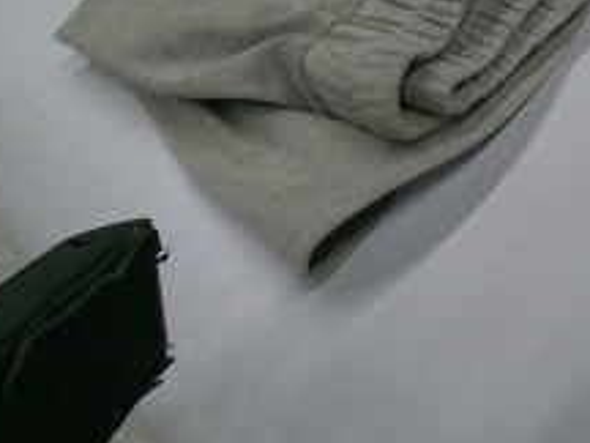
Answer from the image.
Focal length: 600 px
> Point (301, 72) to point (506, 222), how far (meters)? Roughly is fine.
0.09 m
> Depth reading at the gathered elastic waistband located at (430, 66) (meters)? Roughly is fine.
0.20 m
> Point (301, 72) — depth (meters)? Roughly is fine.
0.22 m
> Compare the depth of point (441, 441) and point (490, 138); which is closer to the camera?
Point (441, 441)
> From this vantage point, how far off is point (94, 436) (meters)? Roughly is fine.
0.08 m
